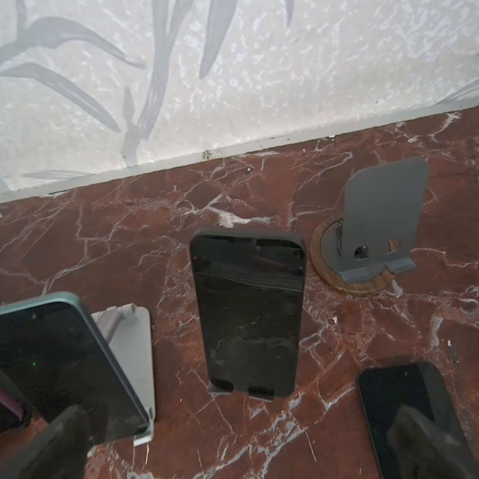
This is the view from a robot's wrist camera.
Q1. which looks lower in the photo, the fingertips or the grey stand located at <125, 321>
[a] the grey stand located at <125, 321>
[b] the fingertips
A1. b

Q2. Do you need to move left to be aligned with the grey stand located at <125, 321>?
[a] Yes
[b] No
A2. a

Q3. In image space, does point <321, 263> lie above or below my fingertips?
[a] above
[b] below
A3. a

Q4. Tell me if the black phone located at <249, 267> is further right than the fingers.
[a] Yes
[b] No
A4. a

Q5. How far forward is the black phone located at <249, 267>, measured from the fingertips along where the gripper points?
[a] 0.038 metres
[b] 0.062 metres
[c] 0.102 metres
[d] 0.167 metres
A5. c

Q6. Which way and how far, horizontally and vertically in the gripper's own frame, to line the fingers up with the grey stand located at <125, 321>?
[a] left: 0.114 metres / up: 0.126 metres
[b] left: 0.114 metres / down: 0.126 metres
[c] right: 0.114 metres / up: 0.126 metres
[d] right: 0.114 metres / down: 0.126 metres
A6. b

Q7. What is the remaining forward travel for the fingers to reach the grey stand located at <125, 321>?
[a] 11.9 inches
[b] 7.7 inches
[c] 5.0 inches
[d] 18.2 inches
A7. b

